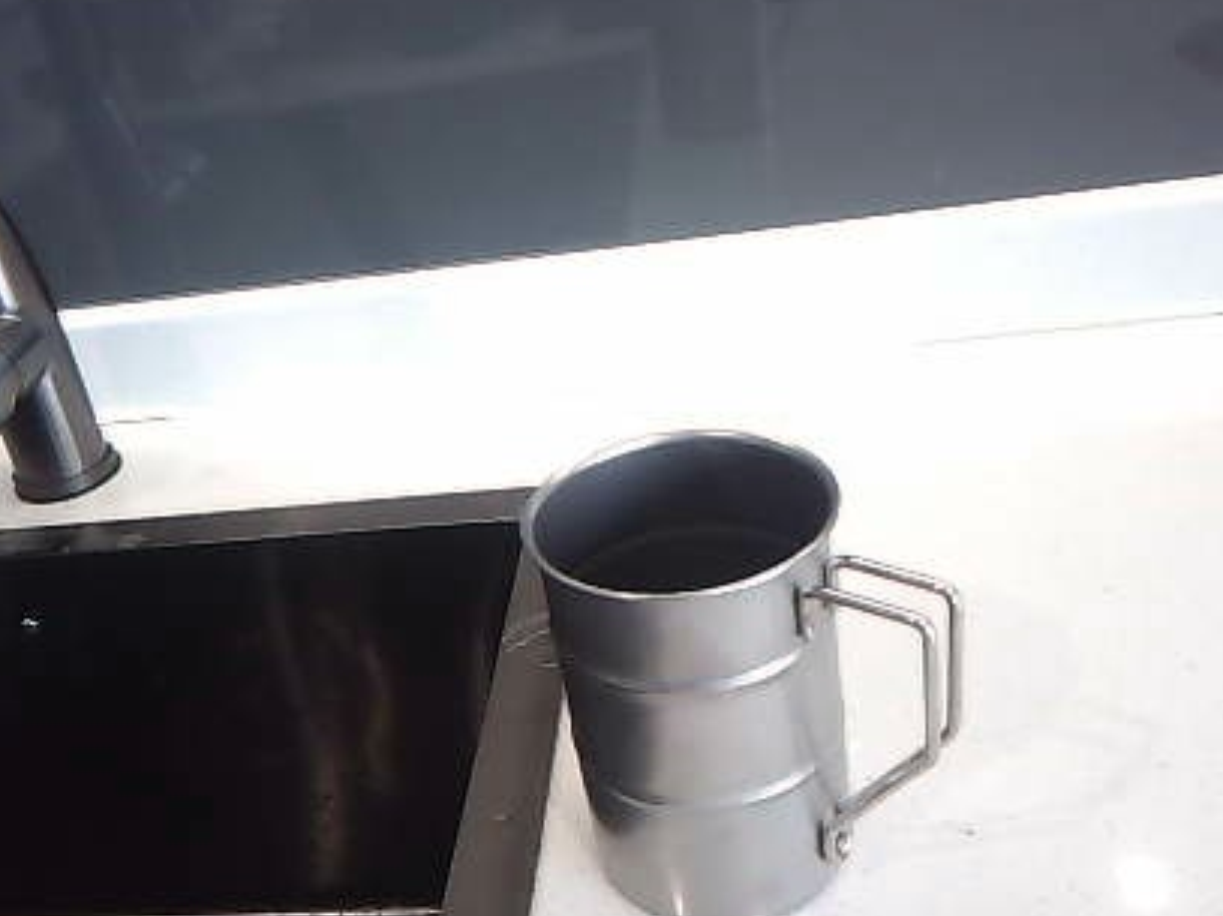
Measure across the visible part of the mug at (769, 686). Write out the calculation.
True size ≈ 11.8 cm
Edges: (708, 435), (819, 890)
Size in pixels = √((819 − 708)² + (890 − 435)²) = 468 px
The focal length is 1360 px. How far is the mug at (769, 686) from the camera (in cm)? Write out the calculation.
Distance = focal length × true size ÷ size in pixels = 1360 × 11.8 ÷ 468 = 34.3 cm
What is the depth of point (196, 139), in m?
0.624
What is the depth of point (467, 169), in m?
0.617
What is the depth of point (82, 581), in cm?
55.8
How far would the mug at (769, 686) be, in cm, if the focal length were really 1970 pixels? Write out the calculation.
Distance = focal length × true size ÷ size in pixels = 1970 × 11.8 ÷ 468 = 49.7 cm
